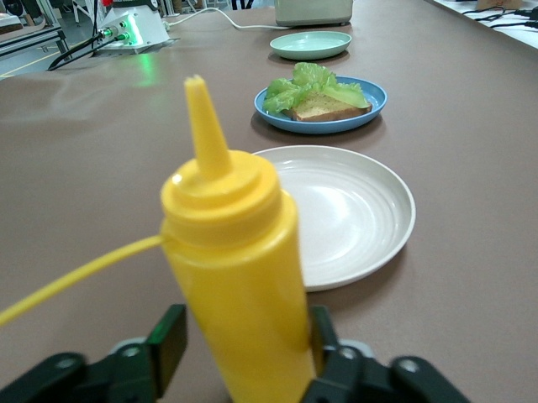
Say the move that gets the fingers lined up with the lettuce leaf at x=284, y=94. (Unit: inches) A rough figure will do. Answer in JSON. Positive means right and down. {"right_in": 1, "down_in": -7}
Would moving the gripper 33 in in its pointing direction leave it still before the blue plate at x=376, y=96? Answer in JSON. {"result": false}
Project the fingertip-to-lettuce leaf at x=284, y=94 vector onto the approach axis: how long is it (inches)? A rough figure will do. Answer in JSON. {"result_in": 14}
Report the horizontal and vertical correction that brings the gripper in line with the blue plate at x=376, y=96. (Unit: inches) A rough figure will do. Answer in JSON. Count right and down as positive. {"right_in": 7, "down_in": -7}
